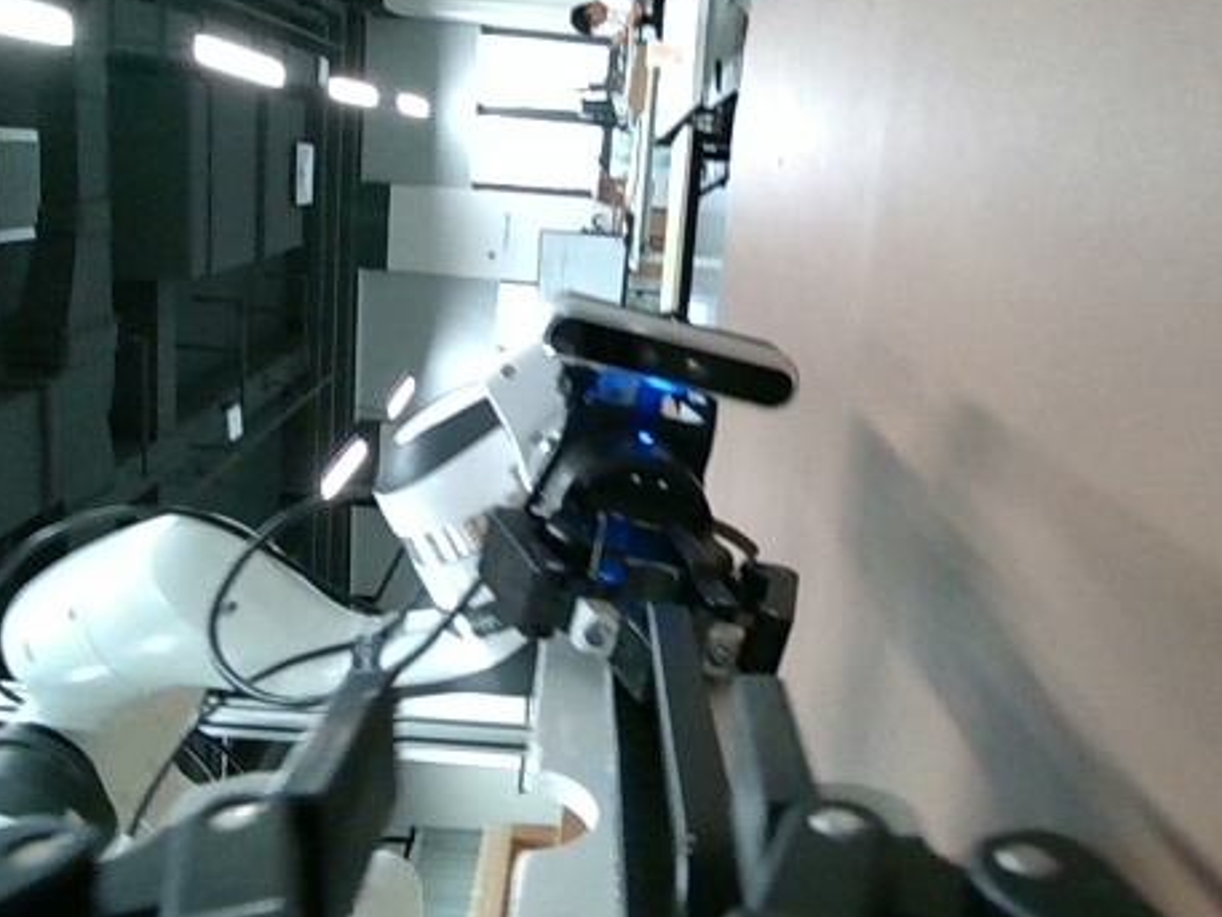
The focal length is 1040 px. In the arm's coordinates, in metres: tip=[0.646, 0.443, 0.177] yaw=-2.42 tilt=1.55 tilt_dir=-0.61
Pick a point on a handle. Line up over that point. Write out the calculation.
Handle: pixel (685, 749)
Spot straight below the gripper: (567, 725)
Gap right in the image ≈ -0.020 m (as if seen from straight overhead; perspective puts the point's pixel right of the landing spot)
Gap up in the image ≈ 0.019 m (as if seen from straight overhead; perspective puts the point's pixel below the landing spot)
Image right, in the arm's axes = (cos(yaw), sin(yaw)) = (cos(-2.42), sin(-2.42)) = (-0.751, -0.661)
Image up, in the arm's axes = (-sin(yaw), cos(yaw)) = (0.661, -0.751)
Move = gap right · image right + gap up · image up = -0.020 · (-0.751, -0.661) + 0.019 · (0.661, -0.751) = (0.028, -0.001) m
Target = tip + move = (0.646, 0.443) + (0.028, -0.001) = (0.674, 0.442) m
Distance to move = √(0.028² + (-0.001)²) = 0.028 m
Lined up to begin with (within 0.02 m)? 0.028 ≥ 0.02, so no
